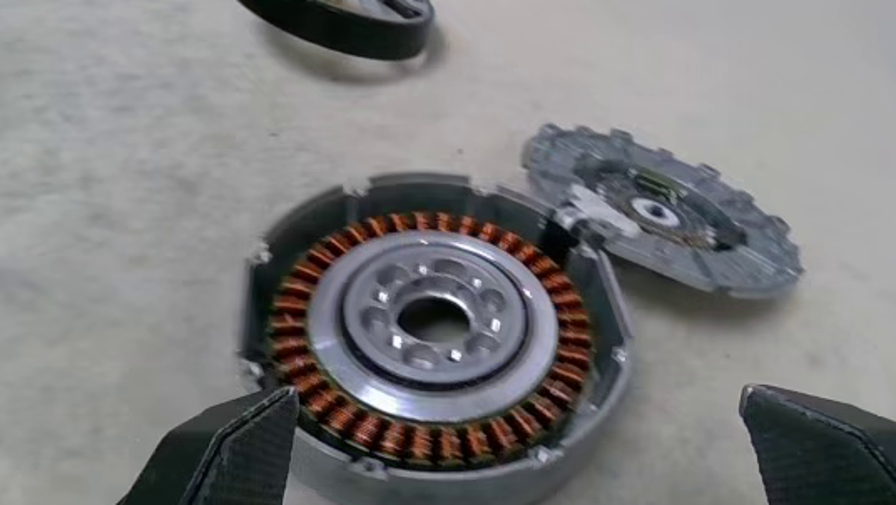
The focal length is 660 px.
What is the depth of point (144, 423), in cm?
11.7
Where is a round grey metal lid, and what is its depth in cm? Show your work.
Position in the image: (677, 219)
Opposite edges: (524, 154), (801, 267)
Size in pixels = √((801 − 524)² + (267 − 154)²) = 299 px
Real size ≈ 6.8 cm
Depth = focal length × real size ÷ size in pixels = 660 × 6.8 ÷ 299 = 15.0 cm
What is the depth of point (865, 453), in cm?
6.7
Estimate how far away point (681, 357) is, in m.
0.145
